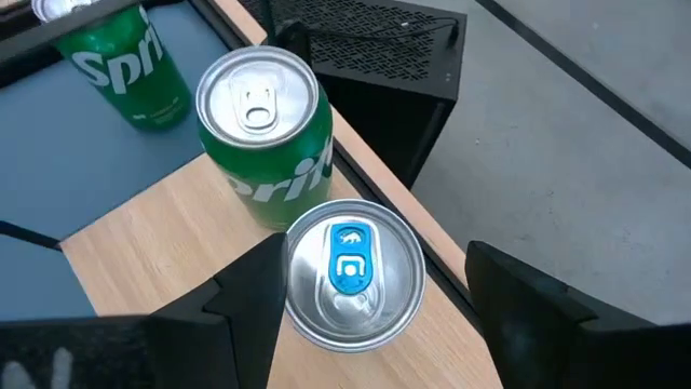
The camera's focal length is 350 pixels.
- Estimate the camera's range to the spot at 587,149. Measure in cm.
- 125.7 cm
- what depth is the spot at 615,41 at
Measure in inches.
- 57.6 in
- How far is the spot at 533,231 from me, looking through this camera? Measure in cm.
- 113.1 cm
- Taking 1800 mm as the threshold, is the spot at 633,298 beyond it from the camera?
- no
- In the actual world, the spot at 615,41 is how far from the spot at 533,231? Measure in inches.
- 38.7 in
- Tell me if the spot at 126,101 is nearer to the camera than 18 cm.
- no
